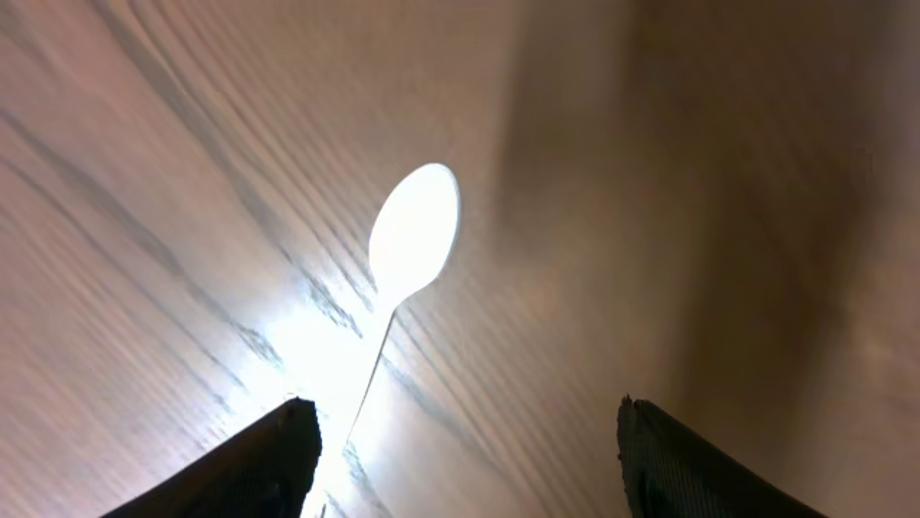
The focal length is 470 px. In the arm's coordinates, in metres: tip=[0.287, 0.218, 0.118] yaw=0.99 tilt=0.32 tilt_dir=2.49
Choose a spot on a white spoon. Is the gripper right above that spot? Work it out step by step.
White spoon: pixel (413, 232)
Where the gripper would land: (455, 292)
Error right in the image ≈ -0.021 m
Error up in the image ≈ 0.030 m
Image right, in the arm's axes = (cos(yaw), sin(yaw)) = (cos(0.99), sin(0.99)) = (0.549, 0.836)
Image up, in the arm's axes = (-sin(yaw), cos(yaw)) = (-0.836, 0.549)
Move = error right × image right + error up × image up = -0.021 × (0.549, 0.836) + 0.030 × (-0.836, 0.549) = (-0.037, -0.001) m
Target = tip + move = (0.287, 0.218) + (-0.037, -0.001) = (0.250, 0.217) m
Length of the move = √((-0.037)² + (-0.001)²) = 0.037 m
Lined up (within 0.02 m)? 0.037 ≥ 0.02, so no
